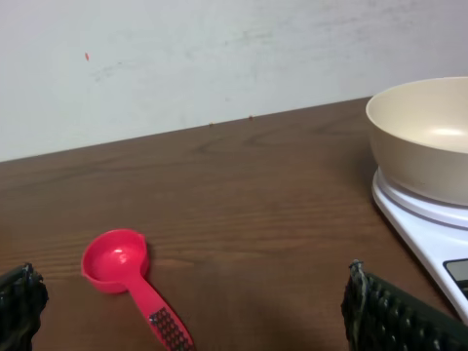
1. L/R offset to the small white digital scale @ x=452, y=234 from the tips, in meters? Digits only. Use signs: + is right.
0.213
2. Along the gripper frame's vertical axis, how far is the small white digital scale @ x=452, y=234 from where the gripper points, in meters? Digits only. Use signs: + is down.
0.086
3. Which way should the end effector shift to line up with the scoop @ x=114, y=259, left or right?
left
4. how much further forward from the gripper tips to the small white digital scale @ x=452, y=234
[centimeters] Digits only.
14.1
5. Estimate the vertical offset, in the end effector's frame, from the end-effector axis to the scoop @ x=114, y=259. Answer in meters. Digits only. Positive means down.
0.152
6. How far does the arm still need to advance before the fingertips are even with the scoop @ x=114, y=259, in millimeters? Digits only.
187
